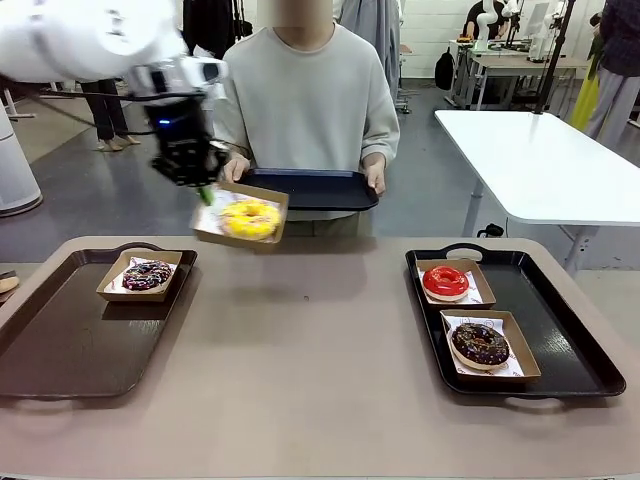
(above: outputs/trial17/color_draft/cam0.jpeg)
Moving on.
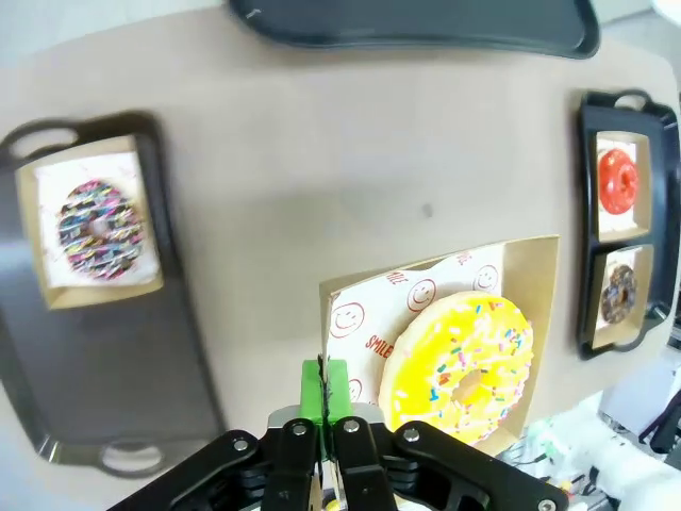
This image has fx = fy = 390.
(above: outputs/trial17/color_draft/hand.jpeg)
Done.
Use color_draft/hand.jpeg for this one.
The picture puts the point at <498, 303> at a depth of 17.3 cm.
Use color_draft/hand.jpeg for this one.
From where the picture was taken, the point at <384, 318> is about 16.3 cm away.
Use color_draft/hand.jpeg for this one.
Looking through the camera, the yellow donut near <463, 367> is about 17.3 cm away.
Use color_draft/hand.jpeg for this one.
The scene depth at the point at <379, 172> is 38.9 cm.
